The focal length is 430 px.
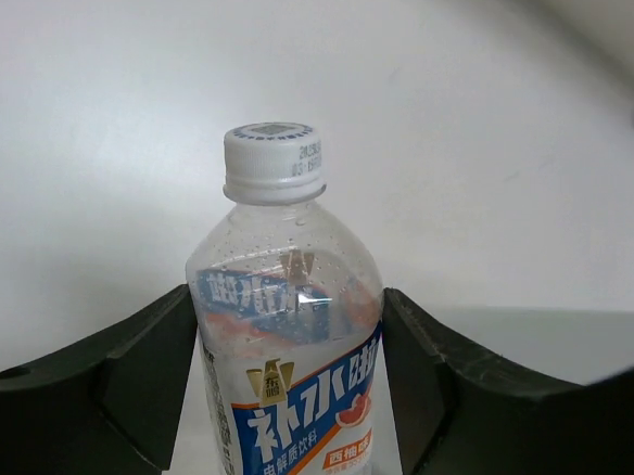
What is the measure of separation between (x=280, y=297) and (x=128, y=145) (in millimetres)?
274

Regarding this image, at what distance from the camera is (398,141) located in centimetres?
47.5

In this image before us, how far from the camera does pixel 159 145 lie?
34.8cm

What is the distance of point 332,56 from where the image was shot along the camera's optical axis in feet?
1.43

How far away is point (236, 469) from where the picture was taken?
0.448 ft

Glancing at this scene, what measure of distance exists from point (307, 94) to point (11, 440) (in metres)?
0.40

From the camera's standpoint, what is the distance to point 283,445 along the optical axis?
0.13 metres

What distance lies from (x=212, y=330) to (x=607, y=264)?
0.74 metres

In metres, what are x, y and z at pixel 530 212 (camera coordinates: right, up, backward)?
(0.290, 0.034, -0.586)

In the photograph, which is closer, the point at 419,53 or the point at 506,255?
the point at 419,53

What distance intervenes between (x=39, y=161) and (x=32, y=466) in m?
0.31

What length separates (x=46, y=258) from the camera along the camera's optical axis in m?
0.30

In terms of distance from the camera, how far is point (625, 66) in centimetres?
61.8

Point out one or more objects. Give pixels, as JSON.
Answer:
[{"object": "clear plastic bottle", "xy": [291, 354]}]

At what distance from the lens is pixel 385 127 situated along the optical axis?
46.7cm

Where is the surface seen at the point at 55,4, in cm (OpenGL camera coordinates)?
(-19.6, 17.4, -31.5)

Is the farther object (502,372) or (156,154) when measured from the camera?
(156,154)

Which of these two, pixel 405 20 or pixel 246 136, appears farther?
pixel 405 20
